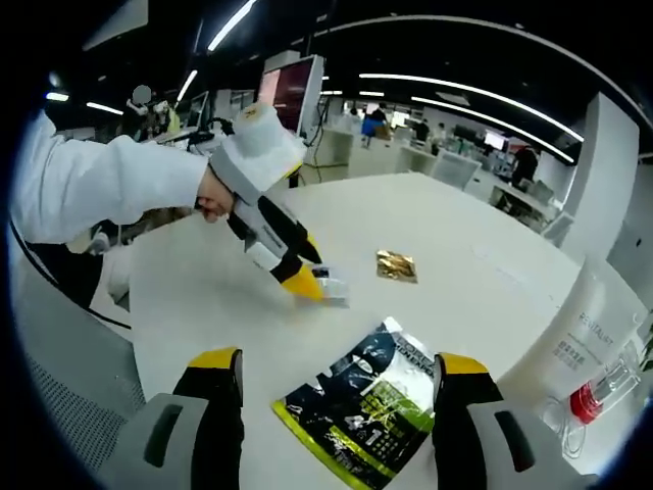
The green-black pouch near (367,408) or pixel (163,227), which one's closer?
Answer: the green-black pouch near (367,408)
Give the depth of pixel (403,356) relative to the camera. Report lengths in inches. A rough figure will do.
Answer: 8in
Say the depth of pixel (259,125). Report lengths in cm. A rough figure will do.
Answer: 13cm
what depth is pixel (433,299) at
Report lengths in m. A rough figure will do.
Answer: 0.28m
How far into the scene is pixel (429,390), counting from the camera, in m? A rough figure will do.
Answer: 0.17m
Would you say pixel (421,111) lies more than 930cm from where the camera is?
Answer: no
